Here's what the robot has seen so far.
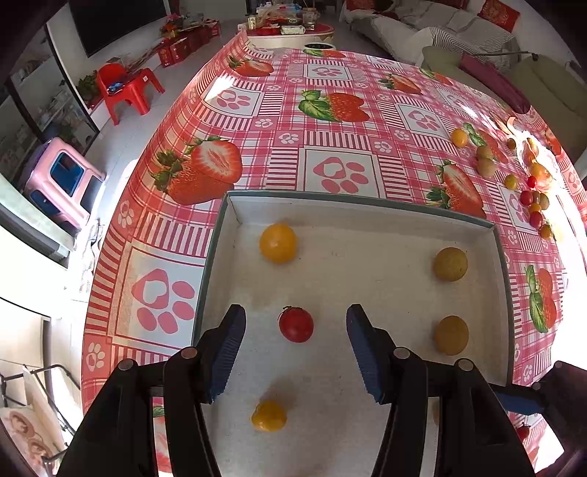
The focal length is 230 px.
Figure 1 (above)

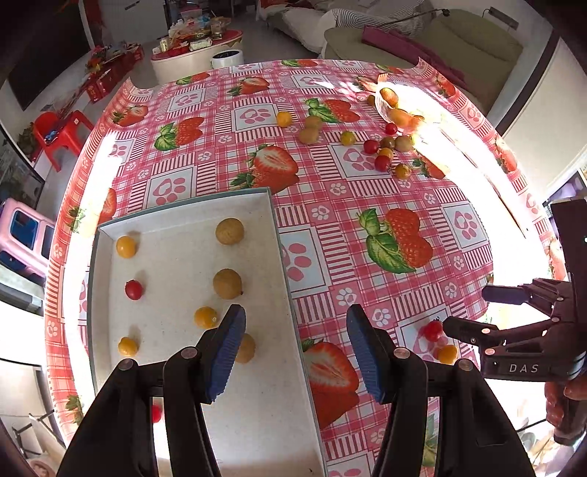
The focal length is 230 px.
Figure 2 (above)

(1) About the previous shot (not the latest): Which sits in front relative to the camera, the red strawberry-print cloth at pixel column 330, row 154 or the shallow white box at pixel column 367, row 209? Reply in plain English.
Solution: The shallow white box.
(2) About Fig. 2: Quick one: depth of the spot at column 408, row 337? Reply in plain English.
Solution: Around 8 inches.
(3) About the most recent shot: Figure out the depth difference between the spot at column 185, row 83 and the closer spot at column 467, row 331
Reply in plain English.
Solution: That's about 9 inches.
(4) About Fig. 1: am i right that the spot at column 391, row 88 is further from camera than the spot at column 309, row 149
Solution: Yes
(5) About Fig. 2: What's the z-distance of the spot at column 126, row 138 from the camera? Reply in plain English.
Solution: Roughly 11 inches.
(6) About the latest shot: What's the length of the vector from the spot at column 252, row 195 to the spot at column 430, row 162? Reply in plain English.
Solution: I'd say 11 inches.
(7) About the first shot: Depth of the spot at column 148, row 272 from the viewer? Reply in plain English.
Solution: It's roughly 5 inches from the lens.
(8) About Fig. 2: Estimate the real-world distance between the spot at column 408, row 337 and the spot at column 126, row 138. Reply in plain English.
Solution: The distance is about 20 inches.
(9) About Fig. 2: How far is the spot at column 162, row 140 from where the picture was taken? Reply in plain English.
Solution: 11 inches from the camera.
